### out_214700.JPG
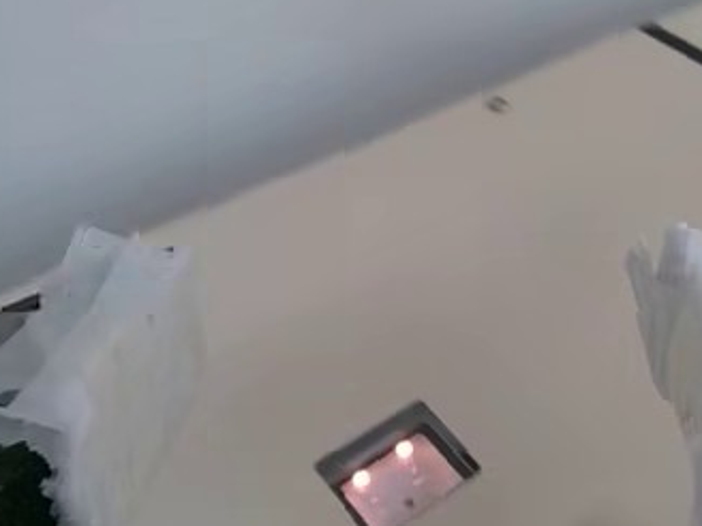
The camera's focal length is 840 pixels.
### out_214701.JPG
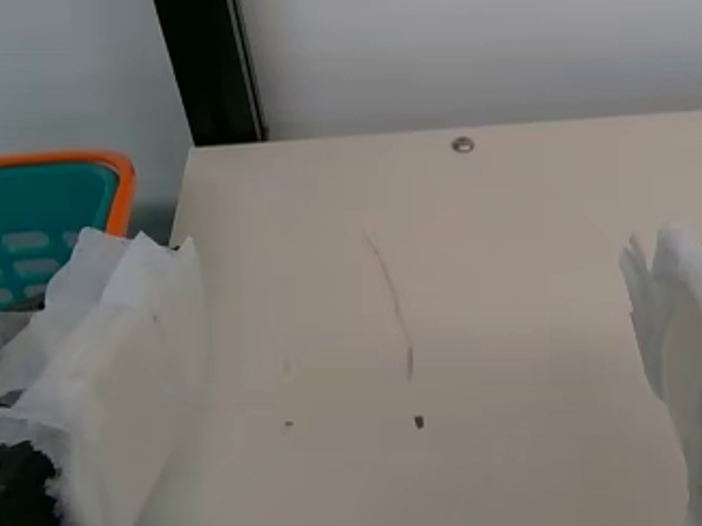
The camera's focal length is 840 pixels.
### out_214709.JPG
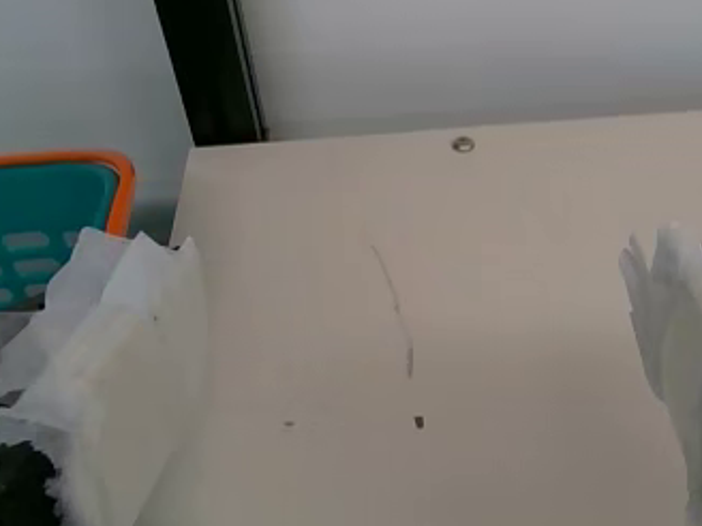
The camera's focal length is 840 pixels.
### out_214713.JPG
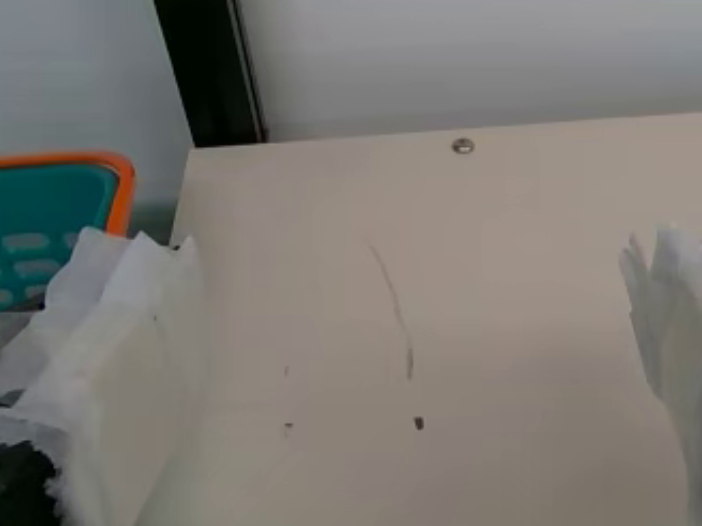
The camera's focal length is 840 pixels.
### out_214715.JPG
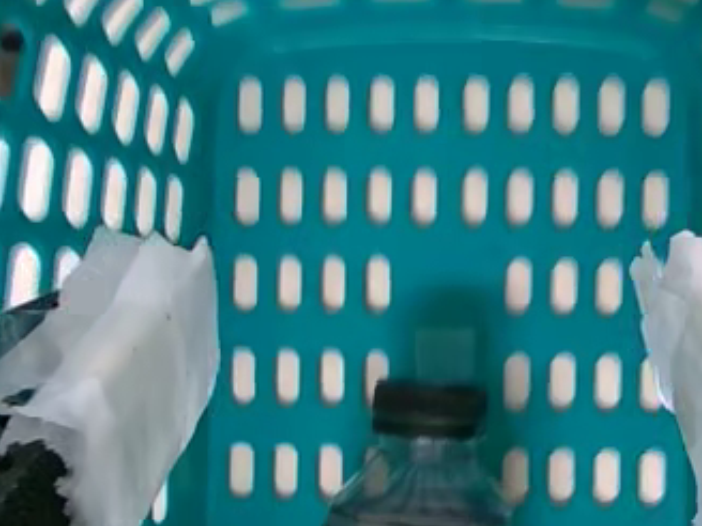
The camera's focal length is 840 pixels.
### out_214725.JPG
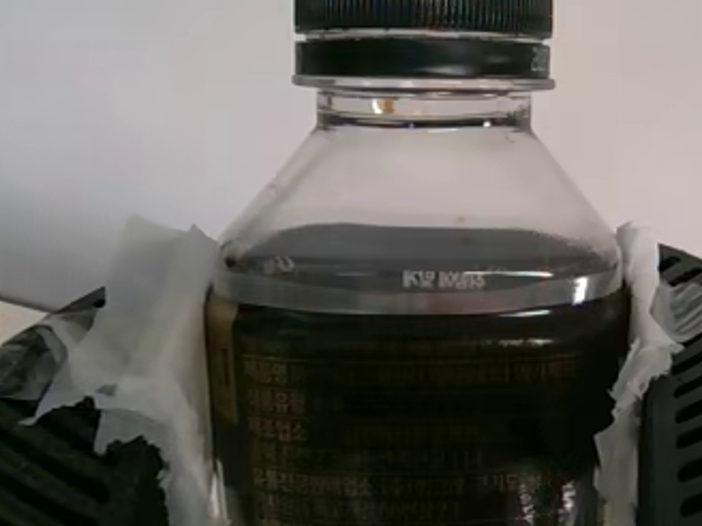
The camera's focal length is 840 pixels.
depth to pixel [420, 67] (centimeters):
10
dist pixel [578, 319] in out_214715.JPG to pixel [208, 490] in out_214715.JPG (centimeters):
16
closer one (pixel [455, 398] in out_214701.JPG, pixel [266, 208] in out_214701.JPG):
pixel [455, 398] in out_214701.JPG
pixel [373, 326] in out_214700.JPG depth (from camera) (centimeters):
46
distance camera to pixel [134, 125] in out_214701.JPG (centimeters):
60
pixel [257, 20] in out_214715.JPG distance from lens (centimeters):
33
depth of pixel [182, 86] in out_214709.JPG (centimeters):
53
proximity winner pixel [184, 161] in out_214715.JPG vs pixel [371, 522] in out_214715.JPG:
pixel [371, 522] in out_214715.JPG
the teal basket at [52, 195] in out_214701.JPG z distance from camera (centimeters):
48
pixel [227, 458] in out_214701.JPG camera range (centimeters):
38
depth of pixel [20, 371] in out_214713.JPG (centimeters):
10
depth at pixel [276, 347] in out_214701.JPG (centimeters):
42
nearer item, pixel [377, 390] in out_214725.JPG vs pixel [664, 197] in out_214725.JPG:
pixel [377, 390] in out_214725.JPG
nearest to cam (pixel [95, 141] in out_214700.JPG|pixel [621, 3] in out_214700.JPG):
pixel [95, 141] in out_214700.JPG
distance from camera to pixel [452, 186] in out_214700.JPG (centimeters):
54
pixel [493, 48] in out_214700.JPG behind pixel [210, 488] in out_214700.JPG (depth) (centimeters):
22
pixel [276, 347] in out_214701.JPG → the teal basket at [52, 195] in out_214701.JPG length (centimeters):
16
